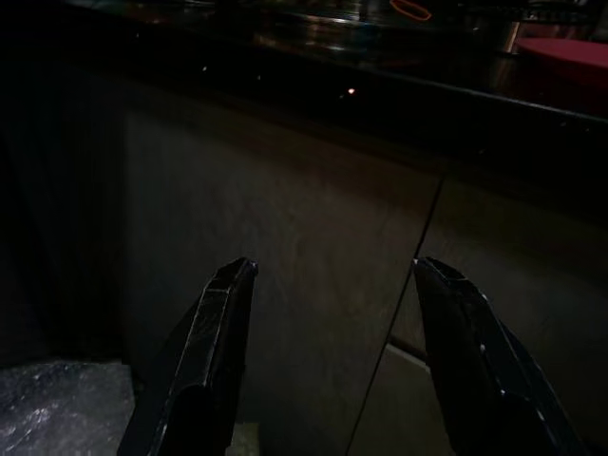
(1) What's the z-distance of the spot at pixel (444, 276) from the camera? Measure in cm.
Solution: 9.5
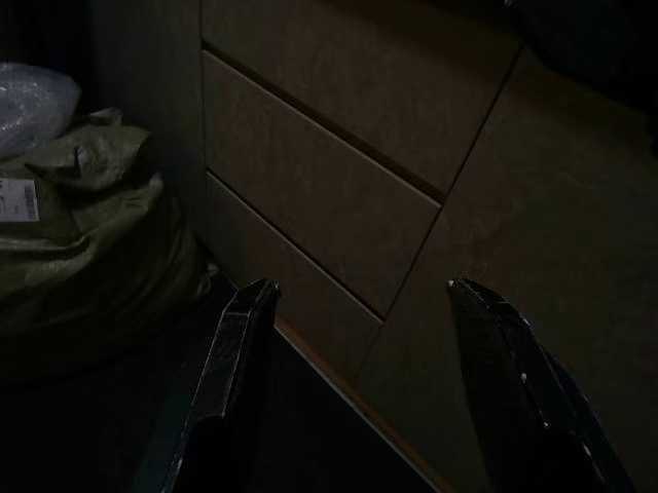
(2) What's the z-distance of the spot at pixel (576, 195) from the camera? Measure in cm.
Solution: 39.1
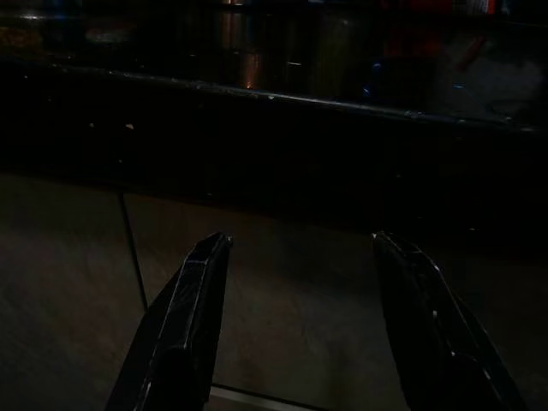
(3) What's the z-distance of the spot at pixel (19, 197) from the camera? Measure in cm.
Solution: 19.3
